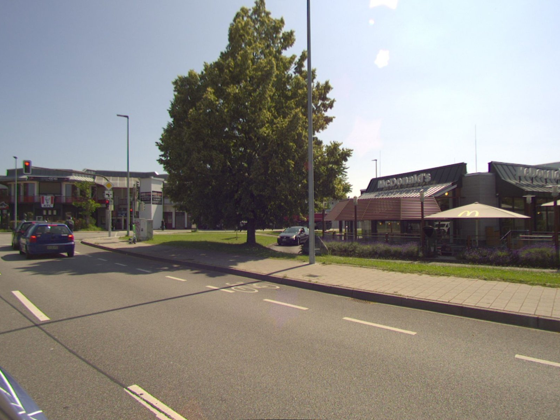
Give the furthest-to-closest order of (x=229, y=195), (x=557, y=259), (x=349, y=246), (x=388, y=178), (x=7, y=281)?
(x=388, y=178) > (x=349, y=246) > (x=229, y=195) > (x=557, y=259) > (x=7, y=281)

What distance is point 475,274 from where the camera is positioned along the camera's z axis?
25.9ft

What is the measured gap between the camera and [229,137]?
17090 millimetres

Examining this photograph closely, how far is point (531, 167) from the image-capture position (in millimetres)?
22713

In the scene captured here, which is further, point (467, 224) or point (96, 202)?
point (96, 202)

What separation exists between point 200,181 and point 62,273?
6481 mm

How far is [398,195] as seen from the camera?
25611 millimetres

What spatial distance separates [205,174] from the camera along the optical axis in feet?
53.6

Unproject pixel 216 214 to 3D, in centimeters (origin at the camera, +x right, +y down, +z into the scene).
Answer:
(-320, 21, 1756)

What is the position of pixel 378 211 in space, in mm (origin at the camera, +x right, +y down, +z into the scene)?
(6289, 71, 22178)

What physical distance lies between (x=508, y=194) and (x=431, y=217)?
540 cm

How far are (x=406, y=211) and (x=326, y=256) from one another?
34.2 feet

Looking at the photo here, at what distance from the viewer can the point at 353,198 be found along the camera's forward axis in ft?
65.0

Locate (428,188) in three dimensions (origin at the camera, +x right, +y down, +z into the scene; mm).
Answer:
(10329, -1472, 24138)

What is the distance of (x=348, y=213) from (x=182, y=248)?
1179cm

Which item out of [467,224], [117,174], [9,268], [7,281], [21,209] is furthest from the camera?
[117,174]

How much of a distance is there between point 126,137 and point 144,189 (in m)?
28.1

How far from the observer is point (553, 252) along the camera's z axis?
12945 millimetres

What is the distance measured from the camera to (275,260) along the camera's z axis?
11.5 meters

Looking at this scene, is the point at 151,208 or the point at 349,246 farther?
the point at 151,208

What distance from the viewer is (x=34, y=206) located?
48618 millimetres

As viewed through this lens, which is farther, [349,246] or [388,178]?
[388,178]

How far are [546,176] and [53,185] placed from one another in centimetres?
5776
